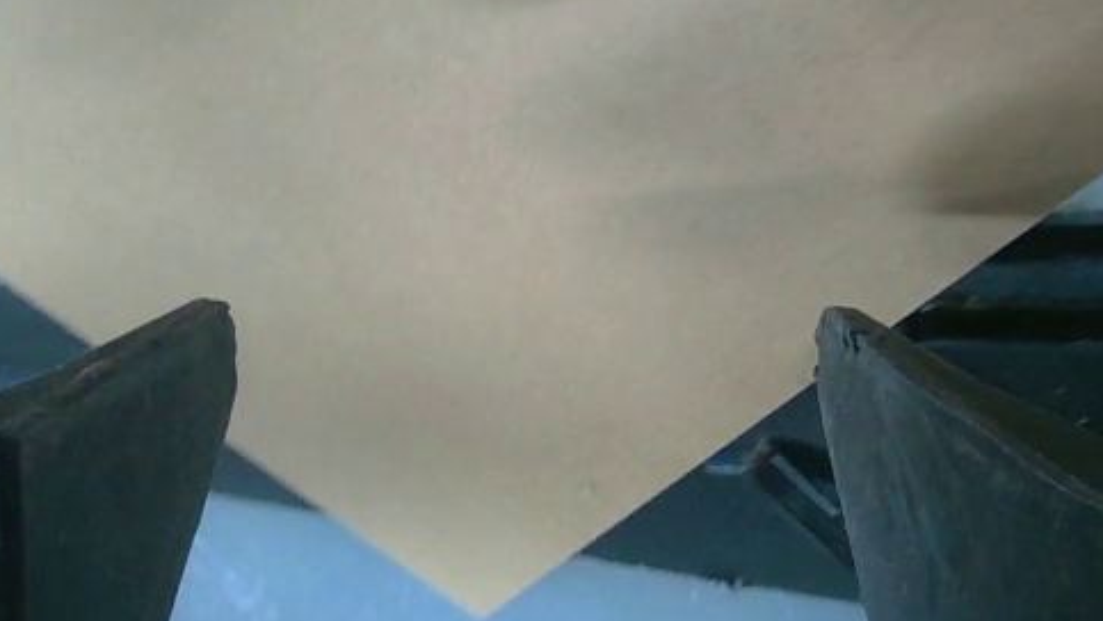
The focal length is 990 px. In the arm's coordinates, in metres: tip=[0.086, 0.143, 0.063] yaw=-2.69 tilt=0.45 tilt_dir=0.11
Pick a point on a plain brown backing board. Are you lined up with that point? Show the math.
Plain brown backing board: pixel (530, 17)
Where the gripper would land: (636, 141)
Error right in the image ≈ -0.021 m
Error up in the image ≈ 0.021 m
Image right, in the arm's axes = (cos(yaw), sin(yaw)) = (cos(-2.69), sin(-2.69)) = (-0.900, -0.436)
Image up, in the arm's axes = (-sin(yaw), cos(yaw)) = (0.436, -0.900)
Move = error right × image right + error up × image up = -0.021 × (-0.900, -0.436) + 0.021 × (0.436, -0.900) = (0.028, -0.010) m
New position = tip + move = (0.086, 0.143) + (0.028, -0.010) = (0.114, 0.133) m
Distance to move = √(0.028² + (-0.010)²) = 0.030 m
Lined up (within 0.02 m)? 0.030 ≥ 0.02, so no
